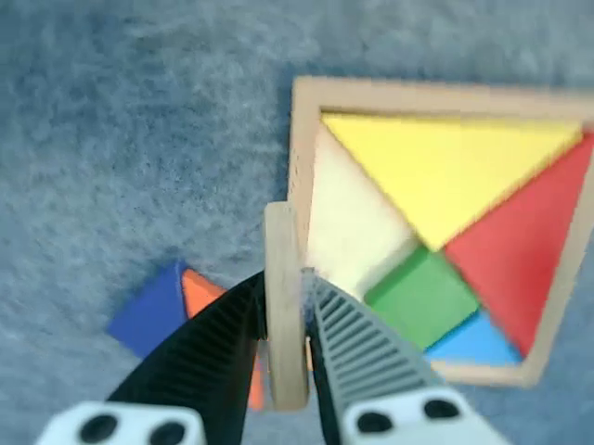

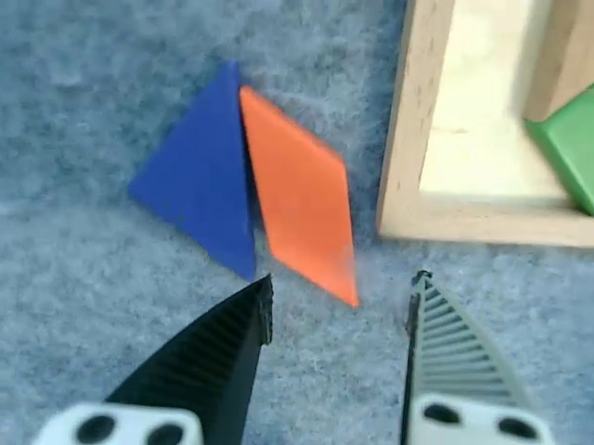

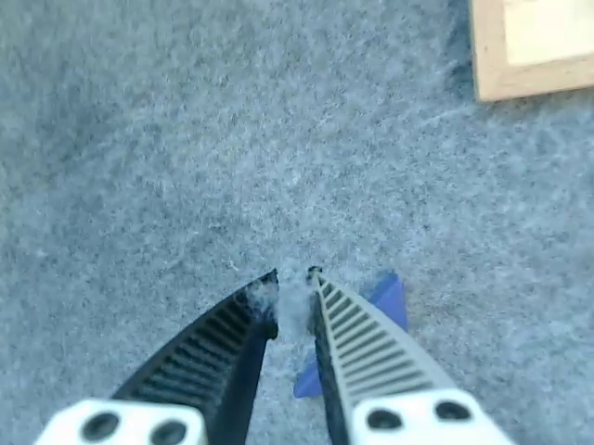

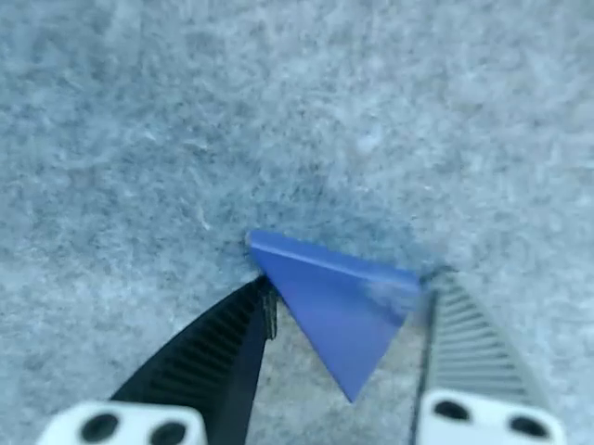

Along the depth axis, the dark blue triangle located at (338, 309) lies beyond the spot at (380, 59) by 2 centimetres.
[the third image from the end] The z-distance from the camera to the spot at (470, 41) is 11 centimetres.
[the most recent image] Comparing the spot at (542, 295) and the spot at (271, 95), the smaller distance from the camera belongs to the spot at (271, 95).
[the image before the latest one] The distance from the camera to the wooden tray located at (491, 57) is 14 centimetres.
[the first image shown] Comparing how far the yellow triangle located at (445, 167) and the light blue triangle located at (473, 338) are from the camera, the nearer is the yellow triangle.
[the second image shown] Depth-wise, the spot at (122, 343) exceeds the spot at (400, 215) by 4 centimetres.
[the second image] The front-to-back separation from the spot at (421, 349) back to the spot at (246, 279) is 4 centimetres.
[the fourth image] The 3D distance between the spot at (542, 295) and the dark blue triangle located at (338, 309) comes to 6 centimetres.
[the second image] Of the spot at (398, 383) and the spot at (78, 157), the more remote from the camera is the spot at (398, 383).
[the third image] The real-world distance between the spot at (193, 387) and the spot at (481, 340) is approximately 12 centimetres.
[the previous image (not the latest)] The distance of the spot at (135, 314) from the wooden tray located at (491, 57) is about 18 centimetres.
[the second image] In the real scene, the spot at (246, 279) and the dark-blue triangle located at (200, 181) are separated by 4 centimetres, point to point.
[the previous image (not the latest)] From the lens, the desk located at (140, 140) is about 18 centimetres away.
